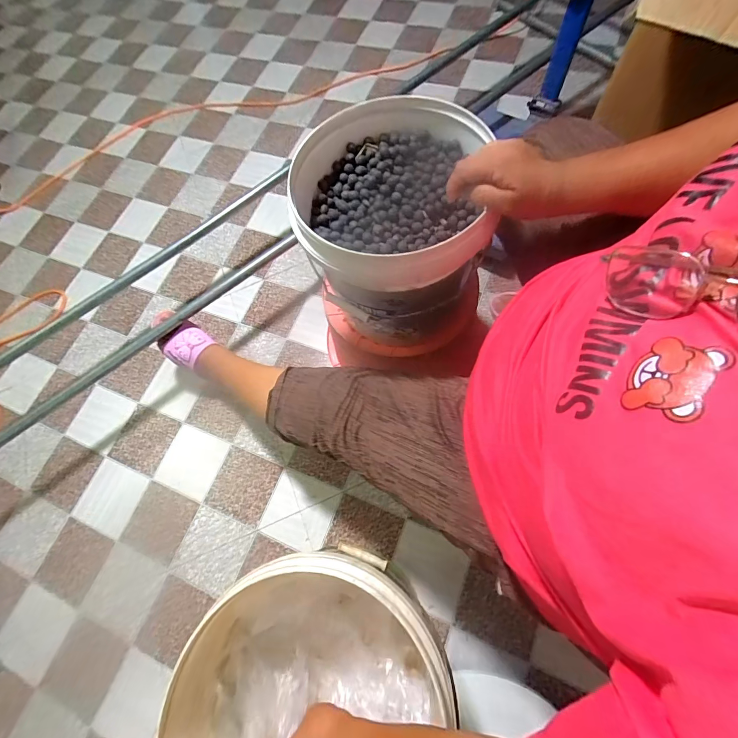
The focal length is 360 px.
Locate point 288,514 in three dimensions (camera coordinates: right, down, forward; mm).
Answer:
(-171, 309, 766)

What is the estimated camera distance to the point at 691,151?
324 millimetres

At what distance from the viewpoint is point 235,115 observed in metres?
1.133

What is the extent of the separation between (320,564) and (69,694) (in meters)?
0.706

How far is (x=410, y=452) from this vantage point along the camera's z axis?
438mm

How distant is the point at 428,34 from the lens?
3.835 ft

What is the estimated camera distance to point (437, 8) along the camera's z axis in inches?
47.53

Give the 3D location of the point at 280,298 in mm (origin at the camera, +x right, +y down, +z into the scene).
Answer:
(-233, -186, 944)

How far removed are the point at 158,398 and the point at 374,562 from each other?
0.670 m

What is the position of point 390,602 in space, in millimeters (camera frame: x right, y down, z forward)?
(23, 254, 391)

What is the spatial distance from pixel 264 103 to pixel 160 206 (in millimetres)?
464

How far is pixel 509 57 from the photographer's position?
1.214 m

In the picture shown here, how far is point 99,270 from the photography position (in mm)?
1018

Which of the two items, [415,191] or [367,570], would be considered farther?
[415,191]

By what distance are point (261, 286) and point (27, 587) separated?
32.78 inches

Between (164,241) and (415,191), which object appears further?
(164,241)

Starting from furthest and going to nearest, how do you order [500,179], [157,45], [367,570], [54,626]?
1. [157,45]
2. [54,626]
3. [367,570]
4. [500,179]

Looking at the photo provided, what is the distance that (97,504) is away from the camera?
80.9 cm

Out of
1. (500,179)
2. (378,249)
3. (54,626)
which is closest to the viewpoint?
(500,179)

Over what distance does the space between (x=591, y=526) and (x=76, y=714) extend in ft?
3.302

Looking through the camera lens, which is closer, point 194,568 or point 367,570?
point 367,570

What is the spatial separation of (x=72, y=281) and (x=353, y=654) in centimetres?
116.5

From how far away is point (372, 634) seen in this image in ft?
1.675
